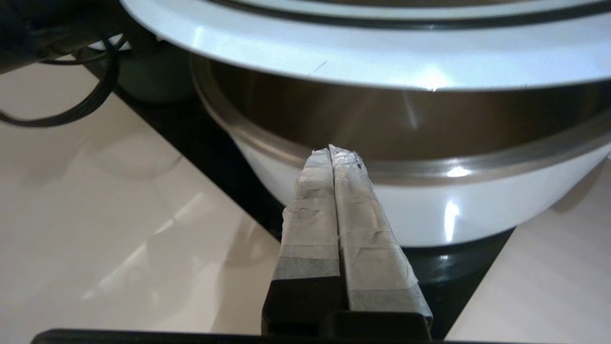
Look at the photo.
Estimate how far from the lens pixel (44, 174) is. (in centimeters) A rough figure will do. 36 cm
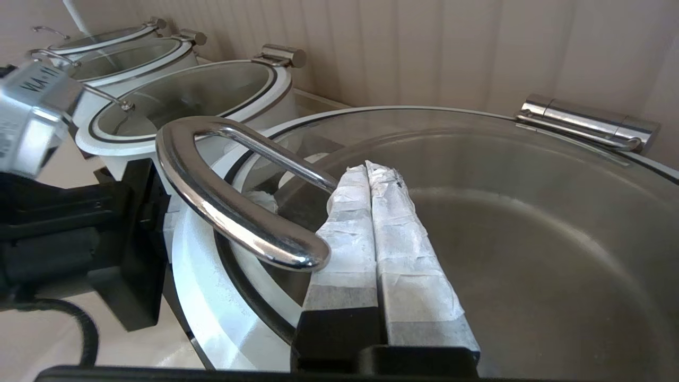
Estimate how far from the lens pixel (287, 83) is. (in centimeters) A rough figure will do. 54 cm
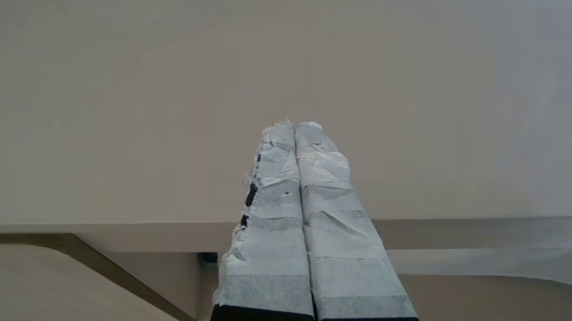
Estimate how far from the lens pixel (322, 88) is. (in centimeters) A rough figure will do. 29 cm
